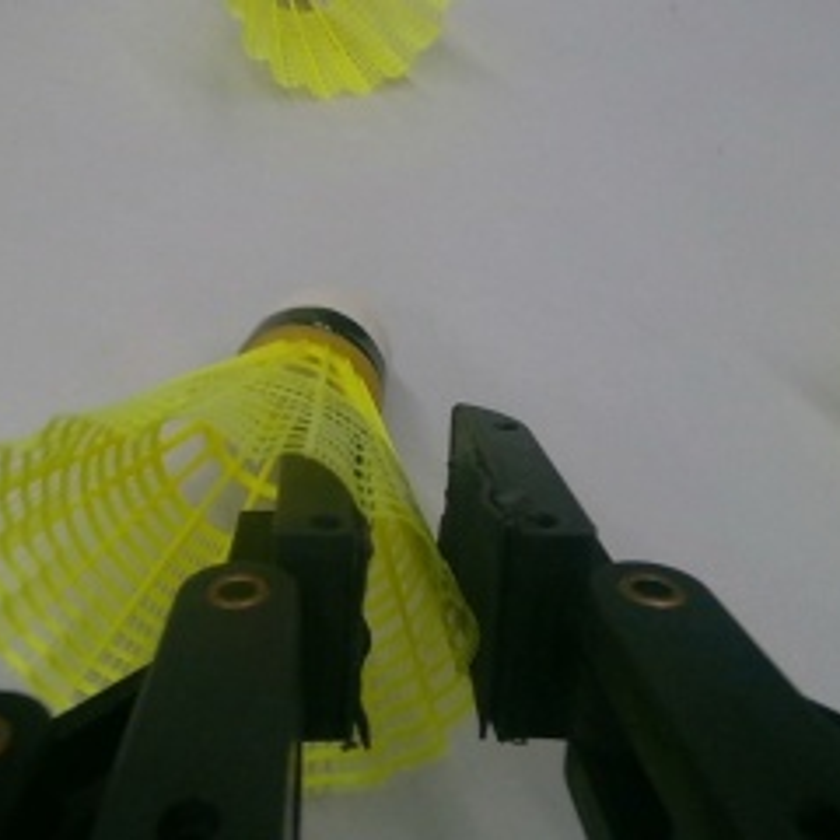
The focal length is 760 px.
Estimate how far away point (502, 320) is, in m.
0.171
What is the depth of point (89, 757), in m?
0.061
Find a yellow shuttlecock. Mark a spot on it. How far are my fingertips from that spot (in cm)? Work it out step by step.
Where the fingertips would meet: at (398, 464), depth ≈ 11.2 cm
Yellow shuttlecock: at (337, 43), depth ≈ 22.2 cm
Forward = object depth − fingertip depth = 22.2 − 11.2 = 11.0 cm
Right of the fingertips ≈ -0.9 cm
Down from the fingertips ≈ -11.6 cm
Distance = √(forward² + right² + down²) = √(11.0² + (-0.9)² + (-11.6)²) = 16.0 cm
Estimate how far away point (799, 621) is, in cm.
13.7
